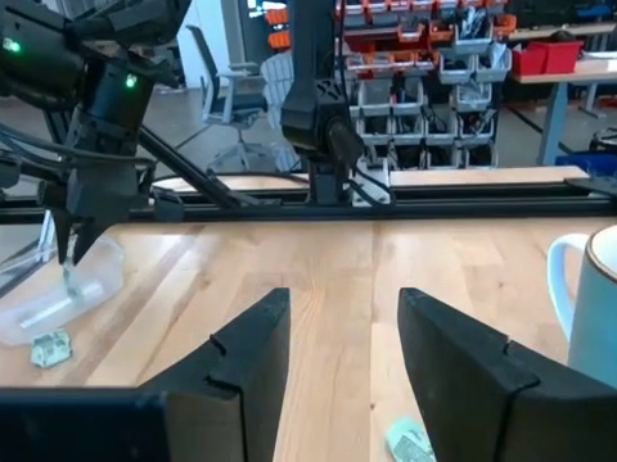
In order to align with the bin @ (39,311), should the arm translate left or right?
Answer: left
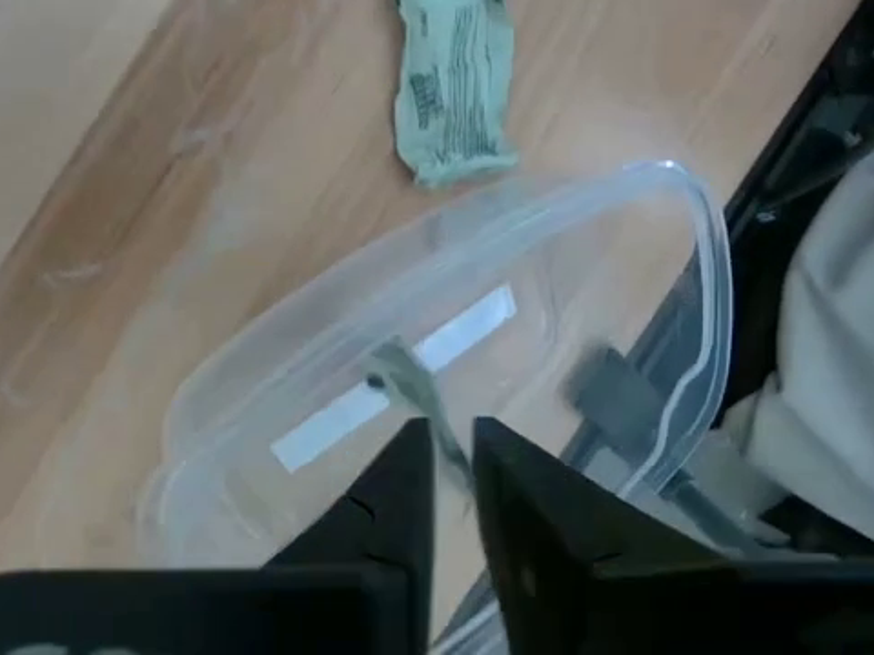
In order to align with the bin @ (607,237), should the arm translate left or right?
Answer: right
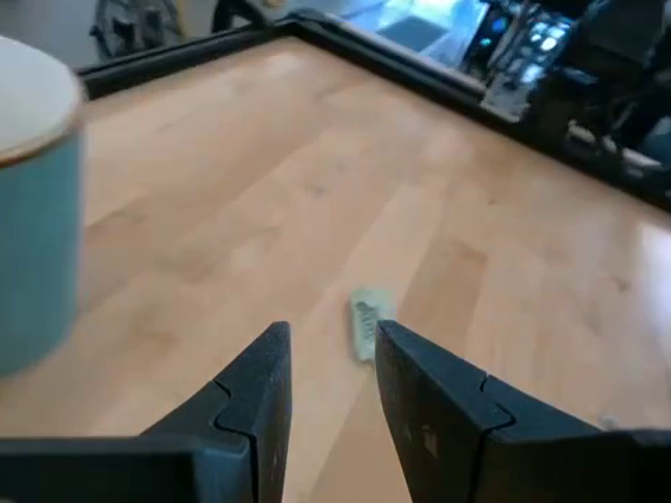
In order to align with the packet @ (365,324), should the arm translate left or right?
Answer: right
